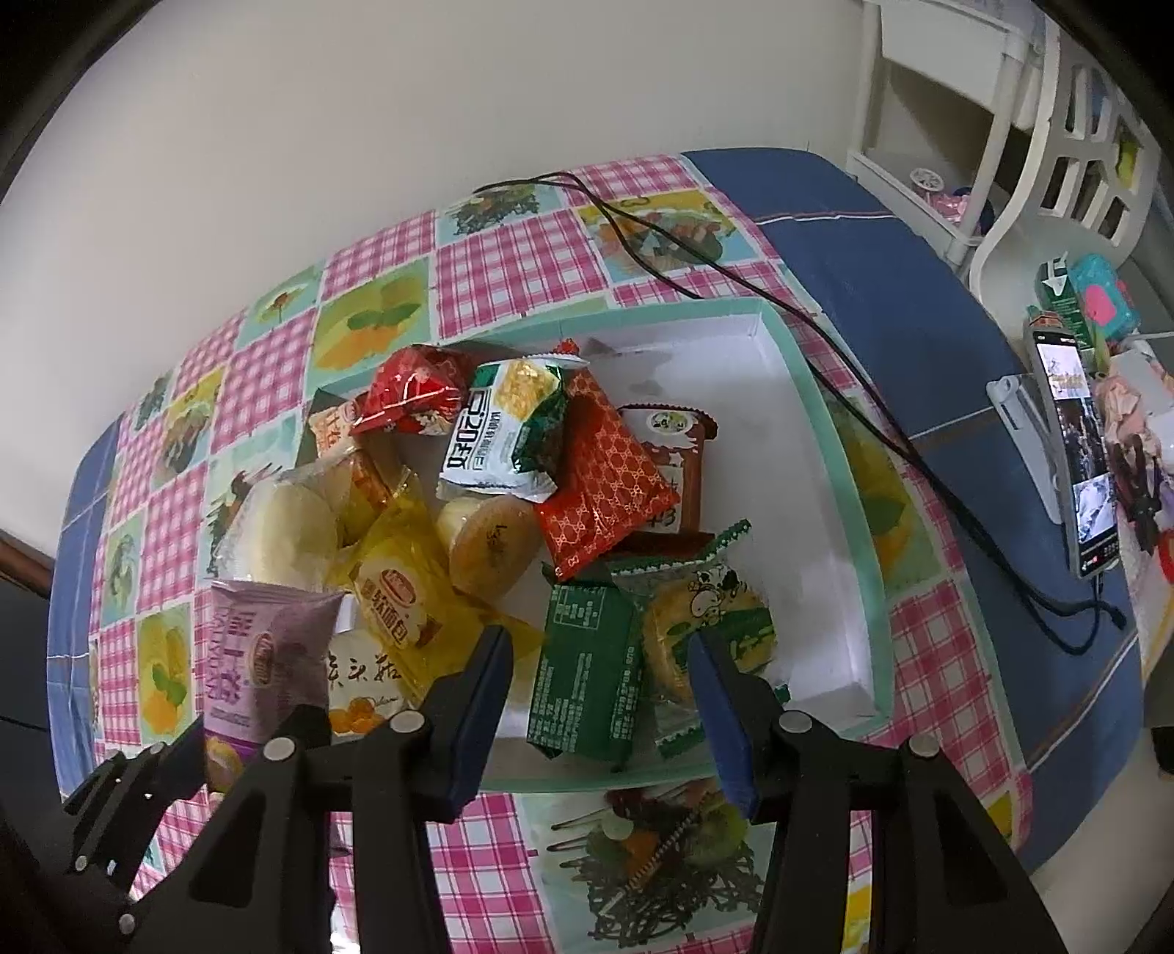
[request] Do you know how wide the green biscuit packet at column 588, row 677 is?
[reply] Roughly 4 cm.
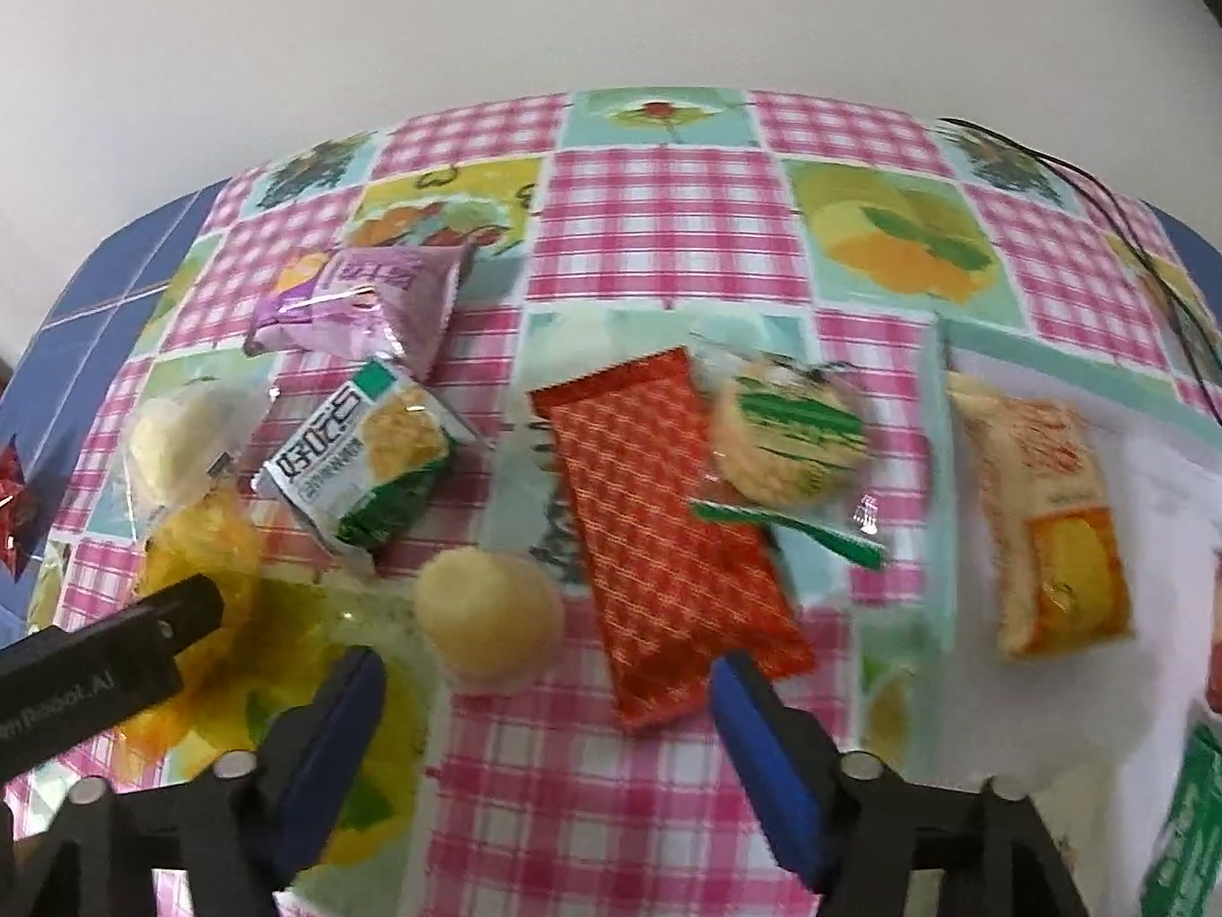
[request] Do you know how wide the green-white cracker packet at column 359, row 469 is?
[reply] Roughly 6 cm.
